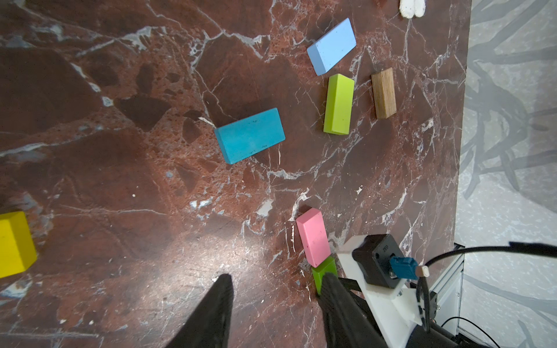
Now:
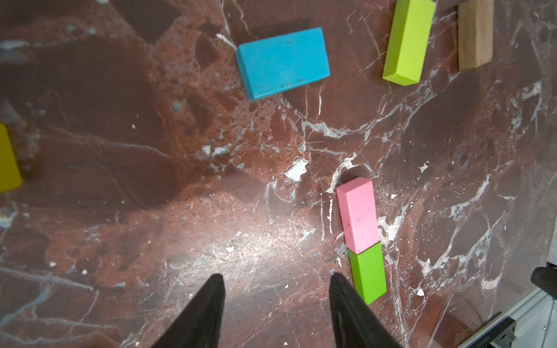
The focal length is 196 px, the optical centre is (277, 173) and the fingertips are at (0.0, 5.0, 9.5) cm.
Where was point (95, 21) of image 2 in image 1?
[102, 120]
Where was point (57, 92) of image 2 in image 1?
[69, 178]
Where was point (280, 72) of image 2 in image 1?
[249, 142]
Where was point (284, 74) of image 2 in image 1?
[252, 144]
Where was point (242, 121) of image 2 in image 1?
[221, 178]
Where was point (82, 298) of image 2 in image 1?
[89, 345]
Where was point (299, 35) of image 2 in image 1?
[261, 115]
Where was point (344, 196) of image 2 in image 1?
[302, 226]
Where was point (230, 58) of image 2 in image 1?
[209, 133]
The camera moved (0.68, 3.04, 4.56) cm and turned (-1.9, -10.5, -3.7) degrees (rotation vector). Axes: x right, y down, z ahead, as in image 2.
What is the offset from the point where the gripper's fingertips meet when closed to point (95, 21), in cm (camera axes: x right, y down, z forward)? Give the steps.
Same point in image 1: (102, 120)
Lens distortion: small
With the camera's turn undone = (102, 120) rotated by (1.9, 10.5, 3.7) degrees = (160, 111)
Parallax in y = 111 - 21 = 90 px
Pixels from centre = 111 - 173 = -62 px
Depth = (focal length × move down - pixels from centre × move ahead) / parallax = (196 × 3.04 - (-62) × 4.56) / 90 = (595.84 - (-282.72)) / 90 = 878.56 / 90 = 9.8 cm
Right of the camera ≈ -9.2 cm
Down from the camera ≈ -7.1 cm
From the fingertips = (right, down, depth) - fingertips = (-9.2, -7.1, 9.8) - (0.0, 5.0, 9.5) = (-9.2, -12.1, 0.3) cm
Between the fingers? no
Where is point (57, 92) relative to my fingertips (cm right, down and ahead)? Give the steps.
Same point in image 1: (69, 178)
Lens distortion: small
With the camera's turn undone = (69, 178) rotated by (1.9, 10.5, 3.7) degrees = (134, 161)
Parallax in x = 134 - 57 = 77 px
Pixels from centre = 134 - 277 = -143 px
Depth = (focal length × move right - pixels from centre × move ahead) / parallax = (196 × 0.68 - (-143) × 4.56) / 77 = (133.28 - (-652.08)) / 77 = 785.36 / 77 = 10.2 cm
Right of the camera ≈ -11.5 cm
Down from the camera ≈ -4.0 cm
From the fingertips = (right, down, depth) - fingertips = (-11.5, -4.0, 10.2) - (0.0, 5.0, 9.5) = (-11.5, -9.0, 0.7) cm
Between the fingers? no
